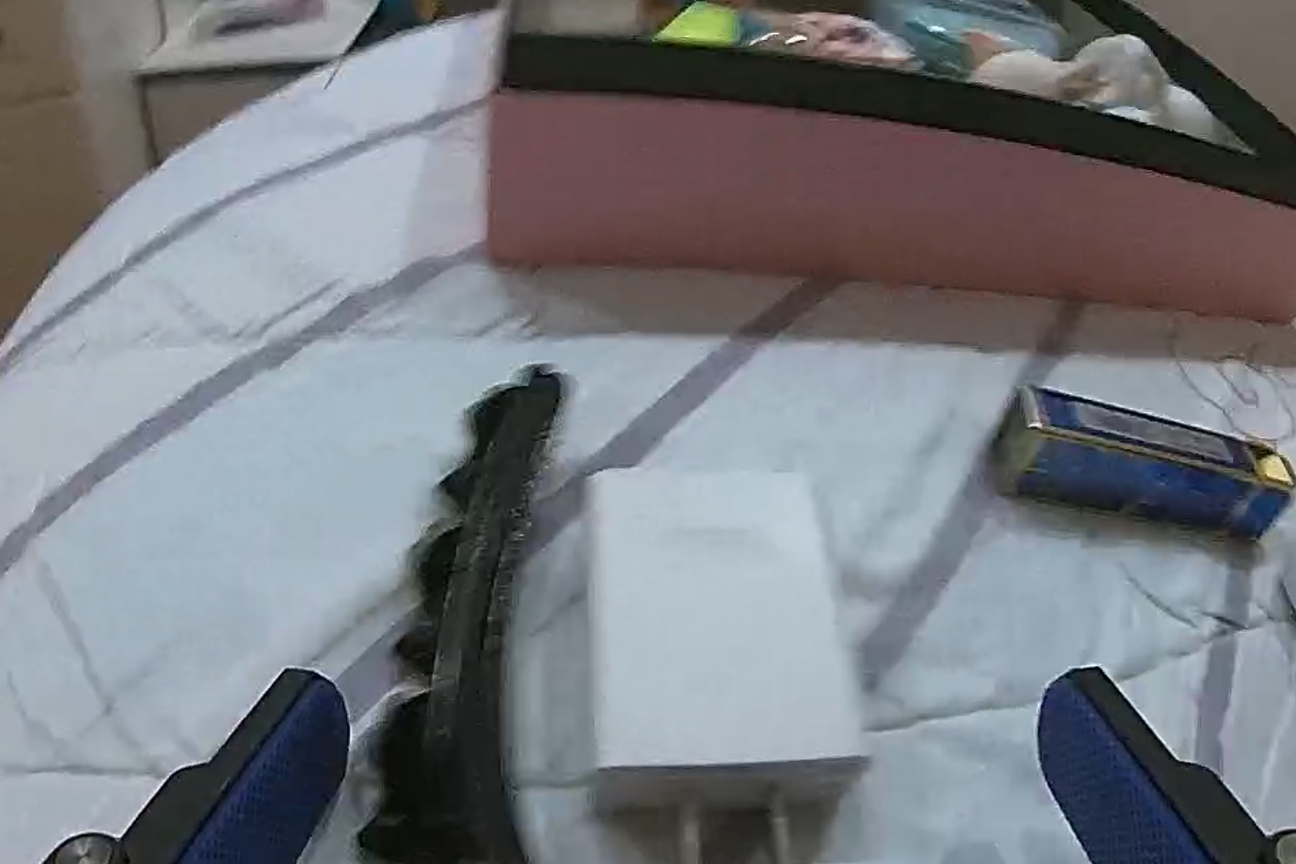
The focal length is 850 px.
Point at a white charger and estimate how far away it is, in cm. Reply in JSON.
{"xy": [725, 691], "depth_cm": 10.8}
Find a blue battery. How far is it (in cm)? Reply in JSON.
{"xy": [1061, 449], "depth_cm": 16.0}
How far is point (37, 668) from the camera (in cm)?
10.4
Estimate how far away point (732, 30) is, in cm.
24.6
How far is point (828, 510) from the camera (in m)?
0.16
